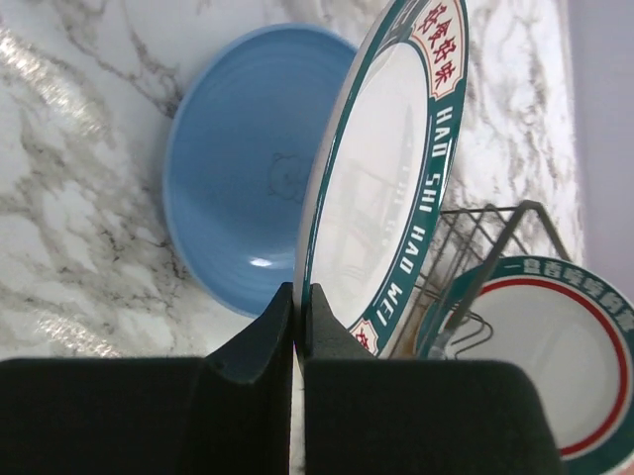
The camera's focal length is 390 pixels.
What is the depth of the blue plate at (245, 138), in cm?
23.6
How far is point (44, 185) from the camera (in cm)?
19.5
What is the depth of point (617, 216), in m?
0.706
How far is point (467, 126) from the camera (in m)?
0.420
